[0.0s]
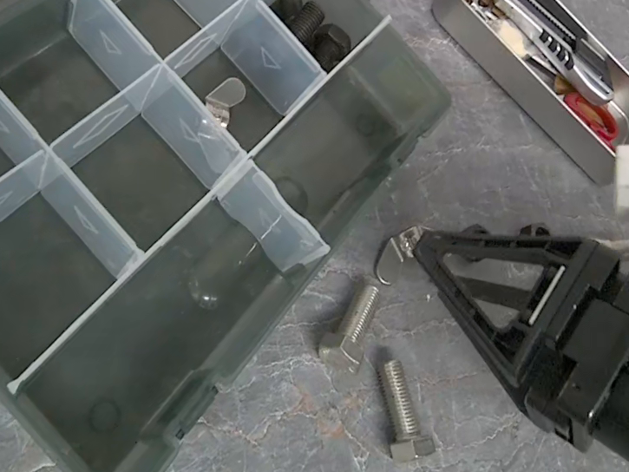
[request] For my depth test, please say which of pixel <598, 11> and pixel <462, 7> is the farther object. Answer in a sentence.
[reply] Comparing pixel <462, 7> and pixel <598, 11>, the more distant object is pixel <598, 11>.
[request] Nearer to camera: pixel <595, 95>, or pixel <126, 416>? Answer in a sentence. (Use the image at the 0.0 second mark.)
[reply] Between pixel <595, 95> and pixel <126, 416>, the lens is nearest to pixel <126, 416>.
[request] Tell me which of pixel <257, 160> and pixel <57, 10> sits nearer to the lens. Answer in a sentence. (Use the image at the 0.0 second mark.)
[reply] Of pixel <57, 10> and pixel <257, 160>, the one nearer the lens is pixel <57, 10>.
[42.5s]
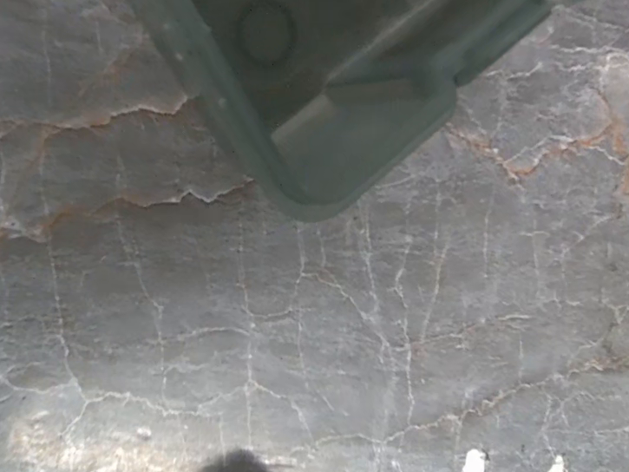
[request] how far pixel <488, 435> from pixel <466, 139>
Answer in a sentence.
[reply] Pixel <466, 139> lies at a distance from pixel <488, 435> of about 8.2 cm.
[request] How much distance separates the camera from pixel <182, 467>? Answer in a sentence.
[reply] The camera's distance to pixel <182, 467> comes out to 15.0 cm.
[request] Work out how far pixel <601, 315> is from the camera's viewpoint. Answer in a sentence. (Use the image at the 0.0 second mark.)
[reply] The range from the camera to pixel <601, 315> is 26.5 cm.
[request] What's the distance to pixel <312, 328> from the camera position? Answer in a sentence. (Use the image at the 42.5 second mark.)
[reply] The photo places pixel <312, 328> at a depth of 15.7 cm.
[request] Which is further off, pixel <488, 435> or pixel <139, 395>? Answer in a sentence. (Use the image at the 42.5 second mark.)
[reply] For pixel <488, 435> versus pixel <139, 395>, the deeper object is pixel <488, 435>.
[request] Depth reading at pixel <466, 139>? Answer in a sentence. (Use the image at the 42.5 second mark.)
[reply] Pixel <466, 139> appears at a camera distance of 16.6 cm.
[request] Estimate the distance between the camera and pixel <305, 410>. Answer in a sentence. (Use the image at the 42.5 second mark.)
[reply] In camera coordinates, pixel <305, 410> has a depth of 16.0 cm.
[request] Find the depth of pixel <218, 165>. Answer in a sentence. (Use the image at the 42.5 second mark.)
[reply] Looking through the camera, pixel <218, 165> is about 14.1 cm away.
